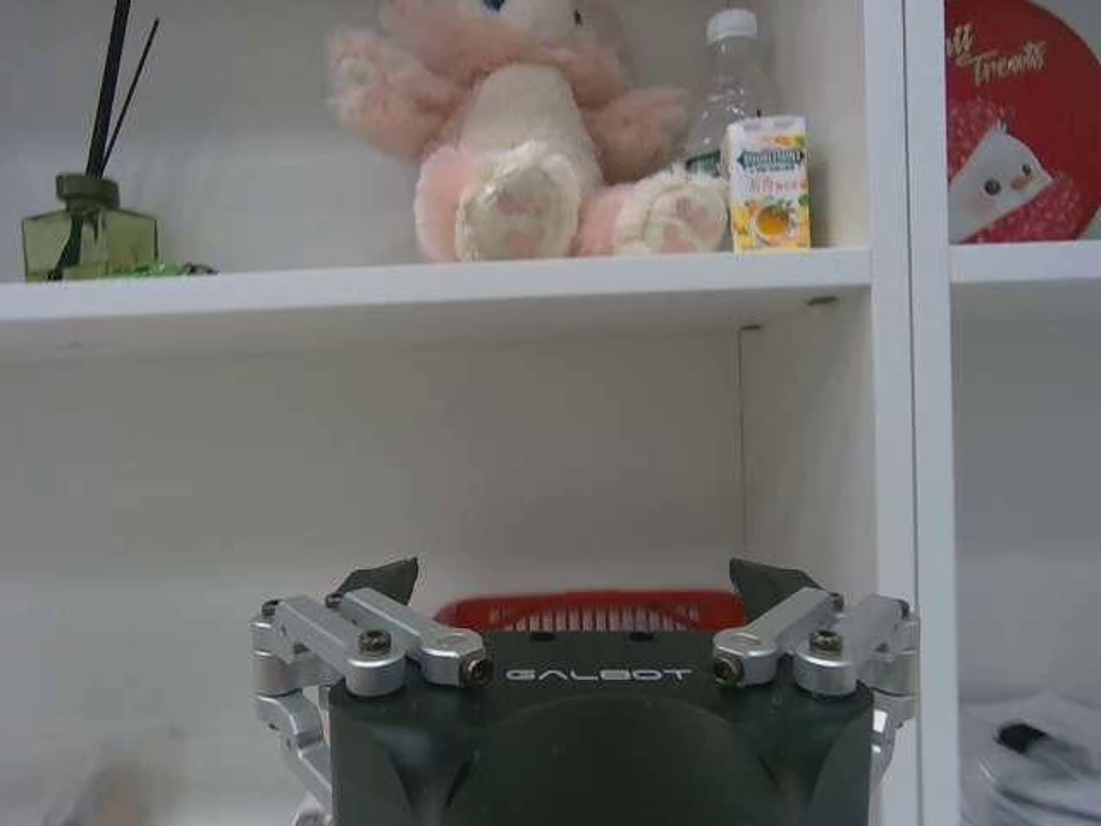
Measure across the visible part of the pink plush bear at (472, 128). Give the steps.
Actual size ≈ 20.9 cm
Edges: (357, 133), (686, 120)
Size in pixels = √((686 − 357)² + (133 − 120)²) = 329 px
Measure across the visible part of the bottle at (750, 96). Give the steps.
Actual size ≈ 4.3 cm
Edges: (707, 89), (775, 100)
Size in pixels = √((775 − 707)² + (100 − 89)²) = 69 px
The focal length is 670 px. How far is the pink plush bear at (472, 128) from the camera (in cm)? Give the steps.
Distance from the camera = focal length × actual size / size in pixels = 670 × 20.9 / 329 = 42.6 cm
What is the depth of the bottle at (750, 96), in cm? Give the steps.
Distance from the camera = focal length × actual size / size in pixels = 670 × 4.3 / 69 = 41.8 cm
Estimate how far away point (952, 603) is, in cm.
31.5
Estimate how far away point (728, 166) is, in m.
0.357
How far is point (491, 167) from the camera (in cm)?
31.5
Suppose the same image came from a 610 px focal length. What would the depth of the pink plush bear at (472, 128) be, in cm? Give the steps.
Distance from the camera = focal length × actual size / size in pixels = 610 × 20.9 / 329 = 38.8 cm
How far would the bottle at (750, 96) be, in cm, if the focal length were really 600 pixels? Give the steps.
Distance from the camera = focal length × actual size / size in pixels = 600 × 4.3 / 69 = 37.4 cm
